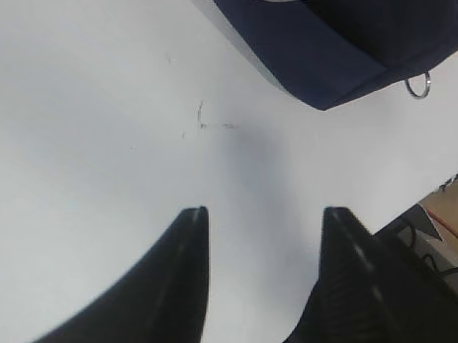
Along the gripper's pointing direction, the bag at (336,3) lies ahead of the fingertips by 16.7 cm.
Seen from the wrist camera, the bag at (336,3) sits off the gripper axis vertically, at 3.8 cm up.
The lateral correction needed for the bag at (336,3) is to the right.
